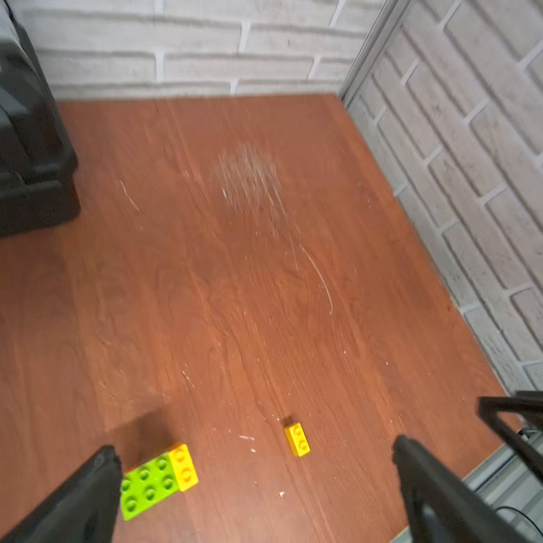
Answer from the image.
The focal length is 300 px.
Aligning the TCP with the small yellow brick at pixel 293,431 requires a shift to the right.
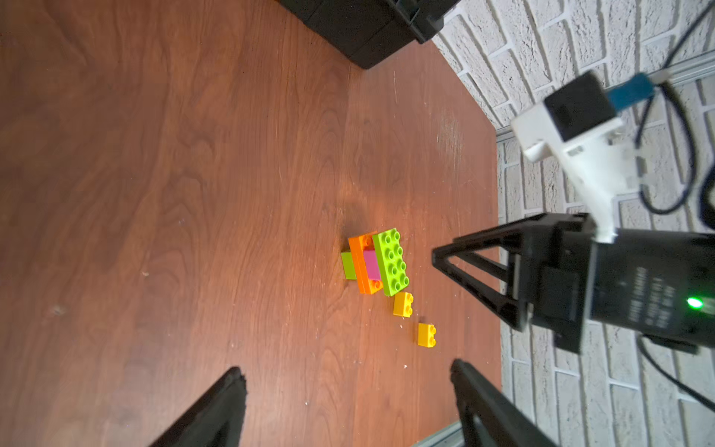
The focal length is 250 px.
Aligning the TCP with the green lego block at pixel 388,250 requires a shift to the right.
